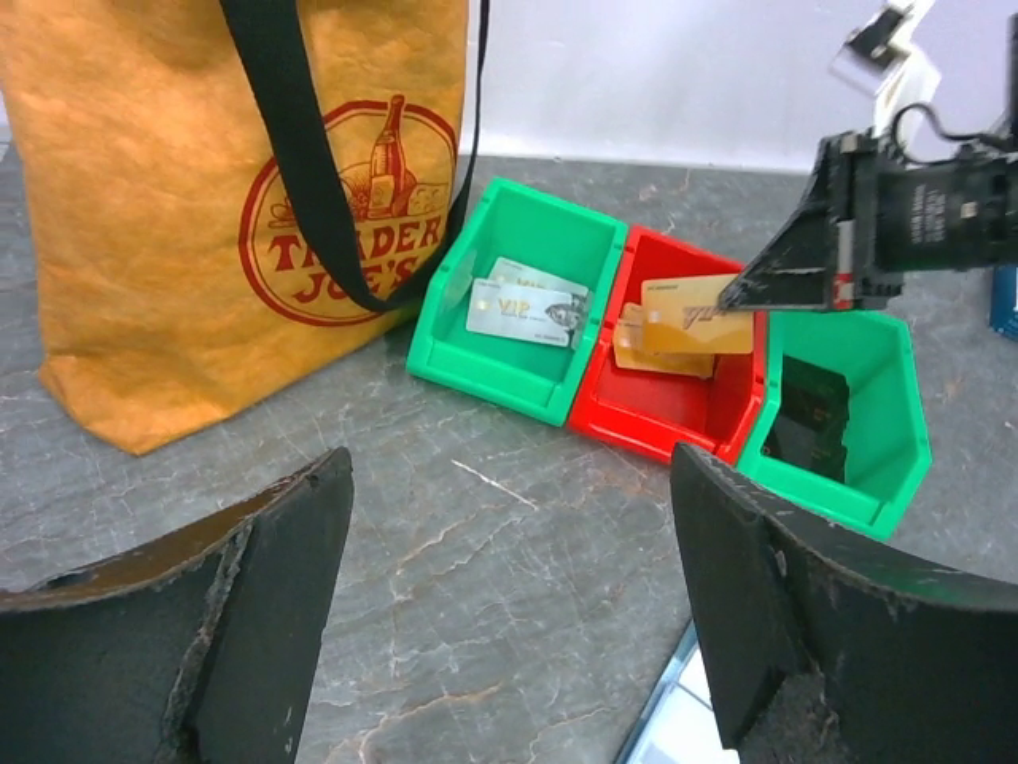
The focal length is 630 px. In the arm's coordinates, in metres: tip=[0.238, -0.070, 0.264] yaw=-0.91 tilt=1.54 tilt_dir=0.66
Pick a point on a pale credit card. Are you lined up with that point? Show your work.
Pale credit card: at (514, 311)
Going straight down, the gripper lands at: (428, 703)
Gap right in the picture ~ 0.045 m
Gap up in the picture ~ 0.298 m
Picture right, in the arm's axes = (cos(yaw), sin(yaw)) = (cos(-0.91), sin(-0.91)) = (0.614, -0.790)
Picture up, in the arm's axes = (-sin(yaw), cos(yaw)) = (0.790, 0.614)
Move = gap right * picture right + gap up * picture up = 0.045 * (0.614, -0.790) + 0.298 * (0.790, 0.614) = (0.263, 0.147) m
New position = tip + move = (0.238, -0.070) + (0.263, 0.147) = (0.501, 0.077) m
Length of the move = sqrt(0.263**2 + 0.147**2) = 0.301 m
Lined up (within 0.02 m)? 0.301 >= 0.02, so no
